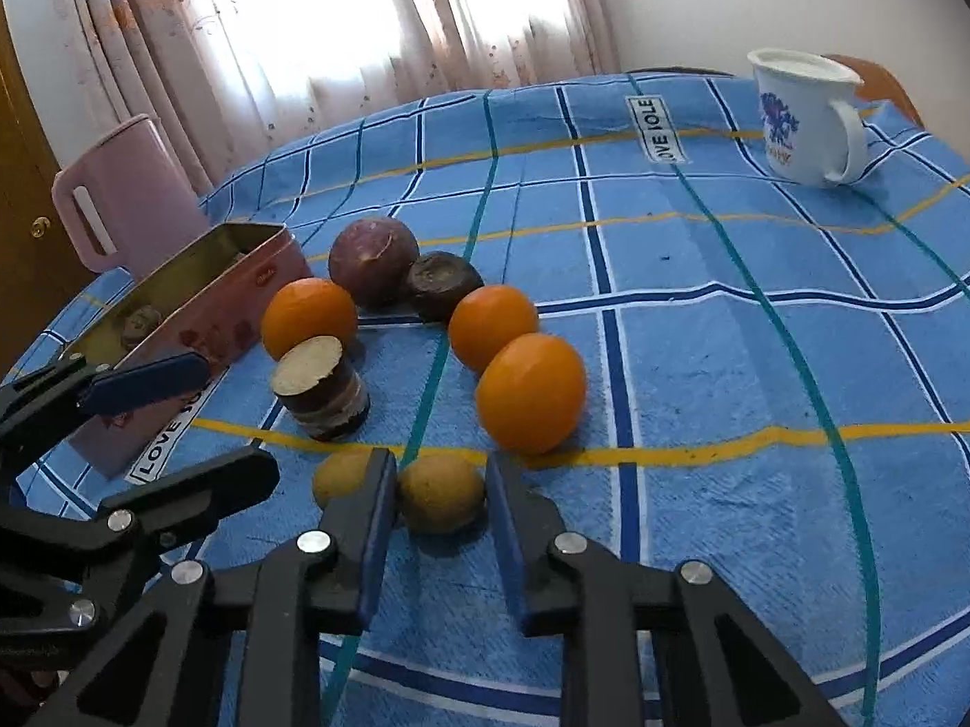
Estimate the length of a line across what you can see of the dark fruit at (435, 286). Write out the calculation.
Physical span ≈ 3.4 cm
Edge pixels: (414, 309), (463, 258)
Span in pixels = √((463 − 414)² + (309 − 258)²) = 71 px
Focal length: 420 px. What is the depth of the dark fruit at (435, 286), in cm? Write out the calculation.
Depth = focal length × physical span ÷ span in pixels = 420 × 3.4 ÷ 71 = 20.1 cm
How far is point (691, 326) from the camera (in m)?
0.15
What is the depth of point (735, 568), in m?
0.08
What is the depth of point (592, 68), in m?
1.70
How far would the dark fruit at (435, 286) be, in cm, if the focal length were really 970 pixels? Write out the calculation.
Depth = focal length × physical span ÷ span in pixels = 970 × 3.4 ÷ 71 = 46.5 cm
